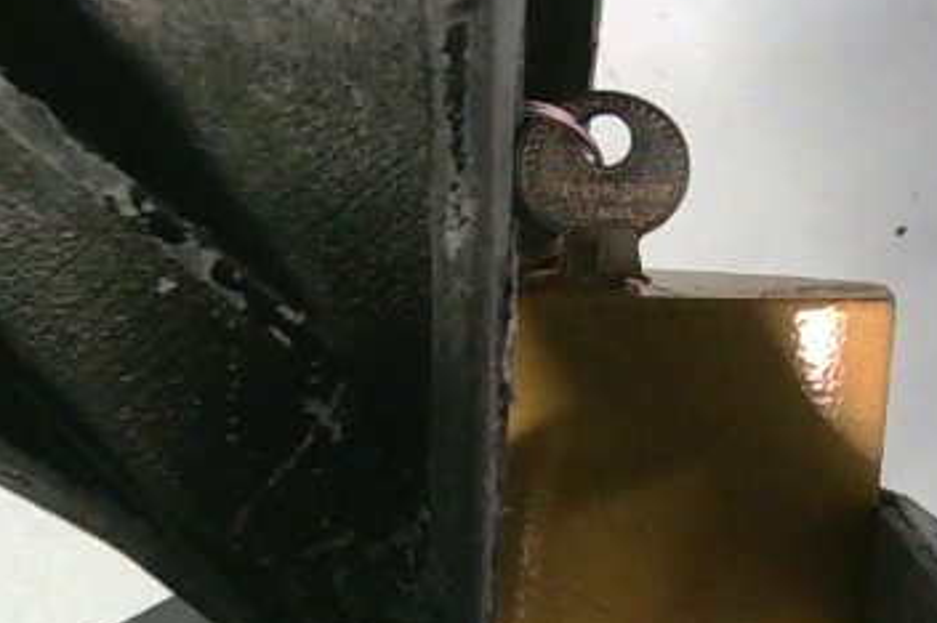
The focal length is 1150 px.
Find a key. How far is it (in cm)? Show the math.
Pixel: (605, 203)
Opposite edges: (545, 220), (689, 150)
Size in the image = sqrt((689 - 545)^2 + (220 - 150)^2) = 160 px
Actual size: about 2.0 cm
Depth = focal length * actual size / size in the image = 1150 * 2.0 / 160 = 14.4 cm
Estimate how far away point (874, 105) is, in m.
0.340
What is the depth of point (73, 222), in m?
0.065
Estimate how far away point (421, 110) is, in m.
0.064
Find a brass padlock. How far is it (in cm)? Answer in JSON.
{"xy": [698, 376], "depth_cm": 13.1}
